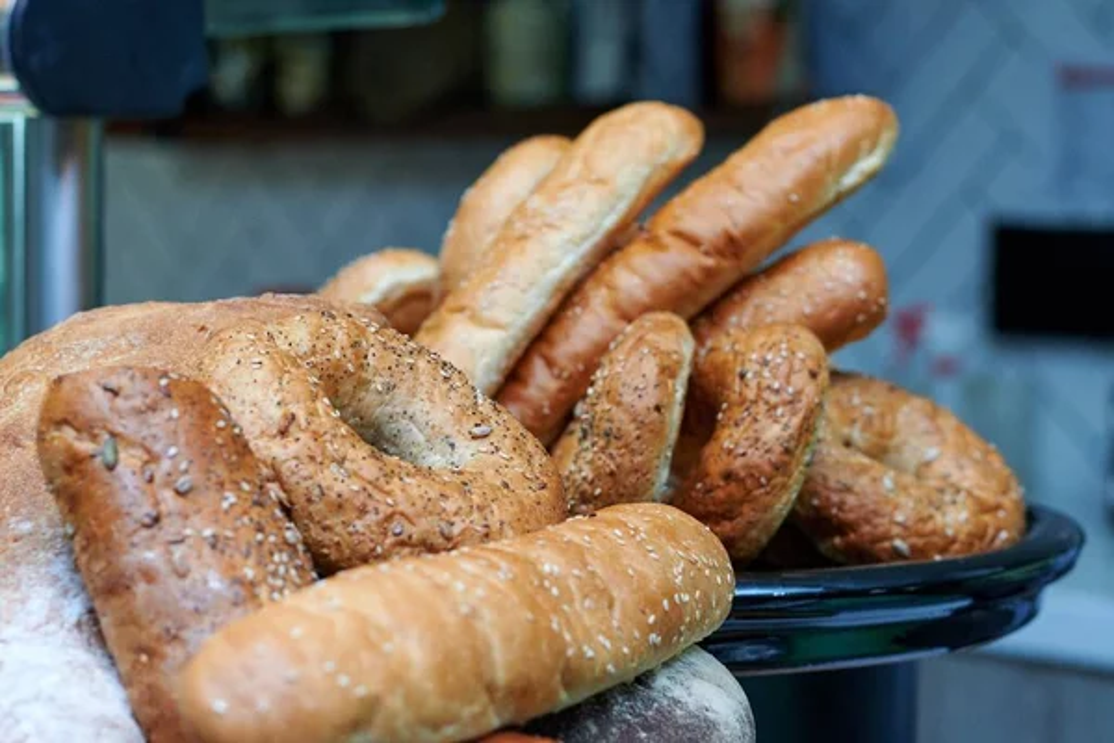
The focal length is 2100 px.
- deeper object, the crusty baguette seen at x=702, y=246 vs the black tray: crusty baguette
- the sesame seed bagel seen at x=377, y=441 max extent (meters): 0.12
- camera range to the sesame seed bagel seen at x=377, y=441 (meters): 0.66
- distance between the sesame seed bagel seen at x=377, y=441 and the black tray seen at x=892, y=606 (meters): 0.18
